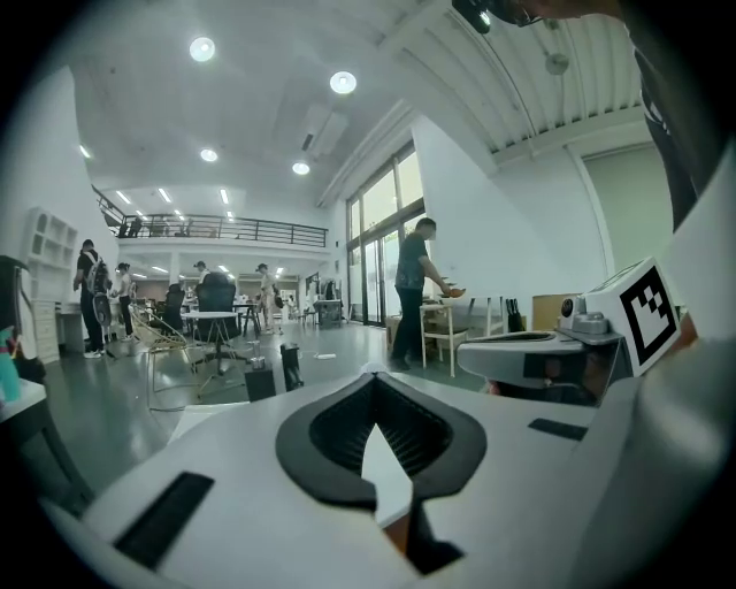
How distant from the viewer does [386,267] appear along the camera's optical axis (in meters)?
4.308

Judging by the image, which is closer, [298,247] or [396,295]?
[396,295]

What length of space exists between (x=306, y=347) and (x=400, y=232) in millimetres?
3082

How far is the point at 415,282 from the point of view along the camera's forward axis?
6.113 feet

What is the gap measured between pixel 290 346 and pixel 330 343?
272.3 centimetres

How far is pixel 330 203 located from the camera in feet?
20.343

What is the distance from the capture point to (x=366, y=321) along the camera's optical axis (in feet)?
16.234

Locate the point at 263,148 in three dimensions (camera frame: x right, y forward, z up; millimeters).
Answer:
(-3182, 3859, 4263)

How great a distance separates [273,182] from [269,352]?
591.0 centimetres

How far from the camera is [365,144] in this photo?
3.705 meters

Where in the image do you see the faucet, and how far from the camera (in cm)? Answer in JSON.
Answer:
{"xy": [290, 366], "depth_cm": 38.6}

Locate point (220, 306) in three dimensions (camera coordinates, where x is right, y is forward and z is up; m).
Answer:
(-1.874, 1.776, -0.199)

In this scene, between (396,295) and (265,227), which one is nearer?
(396,295)

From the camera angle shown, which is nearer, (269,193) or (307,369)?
(307,369)

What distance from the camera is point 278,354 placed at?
2237mm

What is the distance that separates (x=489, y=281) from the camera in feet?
6.756

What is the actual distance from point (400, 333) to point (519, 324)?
4.677 ft

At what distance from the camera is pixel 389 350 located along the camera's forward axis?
8.236 feet
